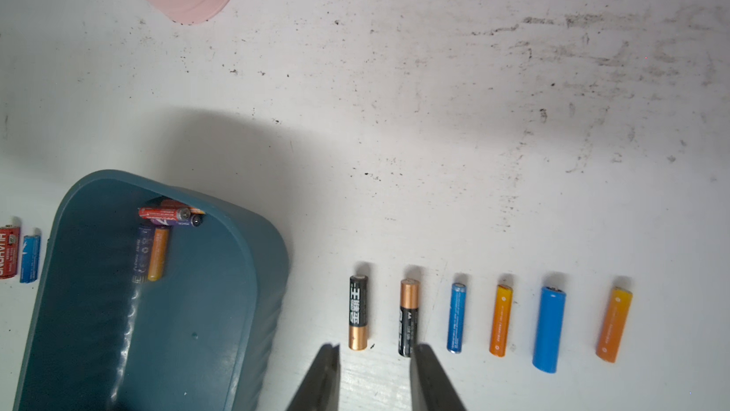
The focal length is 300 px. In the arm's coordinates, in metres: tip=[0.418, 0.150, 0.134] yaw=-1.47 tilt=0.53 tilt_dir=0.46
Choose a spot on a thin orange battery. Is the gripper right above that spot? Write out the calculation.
Thin orange battery: at (162, 232)
Going straight down, the gripper lands at: (403, 271)
Error right in the picture ≈ -0.204 m
Error up in the picture ≈ 0.022 m
Picture right, in the arm's axes = (cos(yaw), sin(yaw)) = (cos(-1.47), sin(-1.47)) = (0.101, -0.995)
Picture up, in the arm's axes = (-sin(yaw), cos(yaw)) = (0.995, 0.101)
Move = error right * picture right + error up * picture up = -0.204 * (0.101, -0.995) + 0.022 * (0.995, 0.101) = (0.001, 0.205) m
New position = tip + move = (0.418, 0.150) + (0.001, 0.205) = (0.419, 0.355) m
Distance to move = sqrt(0.001^2 + 0.205^2) = 0.205 m
Lined up (within 0.02 m)? 0.205 >= 0.02, so no
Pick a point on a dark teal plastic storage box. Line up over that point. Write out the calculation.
Dark teal plastic storage box: at (144, 363)
Going straight down, the gripper lands at: (403, 271)
Error right in the picture ≈ -0.227 m
Error up in the picture ≈ -0.088 m
Picture right, in the arm's axes = (cos(yaw), sin(yaw)) = (cos(-1.47), sin(-1.47)) = (0.101, -0.995)
Picture up, in the arm's axes = (-sin(yaw), cos(yaw)) = (0.995, 0.101)
Move = error right * picture right + error up * picture up = -0.227 * (0.101, -0.995) + (-0.088) * (0.995, 0.101) = (-0.110, 0.217) m
New position = tip + move = (0.418, 0.150) + (-0.110, 0.217) = (0.308, 0.367) m
Distance to move = sqrt((-0.110)^2 + 0.217^2) = 0.243 m
Already lined up (within 0.02 m)? 0.243 >= 0.02, so no
